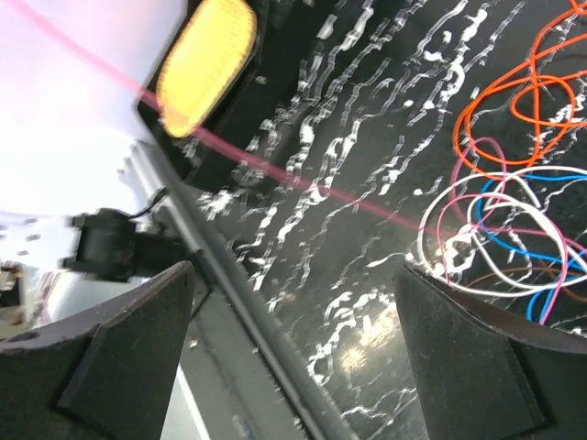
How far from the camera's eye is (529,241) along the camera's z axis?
0.840ft

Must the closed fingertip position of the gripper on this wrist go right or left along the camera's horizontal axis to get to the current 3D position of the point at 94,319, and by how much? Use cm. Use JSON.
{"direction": "left", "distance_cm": 4.8}

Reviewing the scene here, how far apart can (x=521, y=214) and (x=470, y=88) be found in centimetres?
11.9

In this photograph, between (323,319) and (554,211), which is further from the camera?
(323,319)

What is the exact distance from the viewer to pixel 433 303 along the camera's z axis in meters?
0.107

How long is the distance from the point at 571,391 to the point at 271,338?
0.358 m

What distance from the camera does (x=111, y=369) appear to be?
0.273 ft

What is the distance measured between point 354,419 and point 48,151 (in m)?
0.665

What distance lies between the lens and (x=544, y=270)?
0.808ft

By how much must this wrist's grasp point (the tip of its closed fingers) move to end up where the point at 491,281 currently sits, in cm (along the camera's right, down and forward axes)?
(14.7, 2.4, 11.7)

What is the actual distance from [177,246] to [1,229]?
0.650 feet

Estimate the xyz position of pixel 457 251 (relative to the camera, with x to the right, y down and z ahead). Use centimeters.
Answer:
(12.8, 2.2, 28.6)

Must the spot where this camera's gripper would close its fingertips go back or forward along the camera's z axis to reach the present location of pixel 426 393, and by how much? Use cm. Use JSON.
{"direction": "back", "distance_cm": 3.7}

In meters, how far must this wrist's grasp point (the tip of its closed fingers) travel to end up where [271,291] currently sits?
0.261

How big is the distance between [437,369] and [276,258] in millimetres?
312

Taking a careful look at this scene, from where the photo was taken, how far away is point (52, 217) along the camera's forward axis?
394 millimetres

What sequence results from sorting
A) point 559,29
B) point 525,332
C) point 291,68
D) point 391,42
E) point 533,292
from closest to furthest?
point 525,332 → point 533,292 → point 559,29 → point 391,42 → point 291,68

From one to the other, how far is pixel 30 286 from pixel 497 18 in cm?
115.6

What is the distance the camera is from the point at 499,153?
281mm

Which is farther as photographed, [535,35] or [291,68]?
[291,68]

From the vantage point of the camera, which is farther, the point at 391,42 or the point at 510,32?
the point at 391,42

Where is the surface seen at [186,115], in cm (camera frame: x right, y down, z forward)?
(-15.5, -15.3, 50.2)

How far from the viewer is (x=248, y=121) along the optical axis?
16.62 inches

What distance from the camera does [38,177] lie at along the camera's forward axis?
655 mm

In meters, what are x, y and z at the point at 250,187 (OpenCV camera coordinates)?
(-0.060, -0.047, 0.463)

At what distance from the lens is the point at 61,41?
552mm

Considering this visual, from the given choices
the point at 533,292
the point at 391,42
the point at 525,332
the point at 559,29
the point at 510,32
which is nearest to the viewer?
the point at 525,332
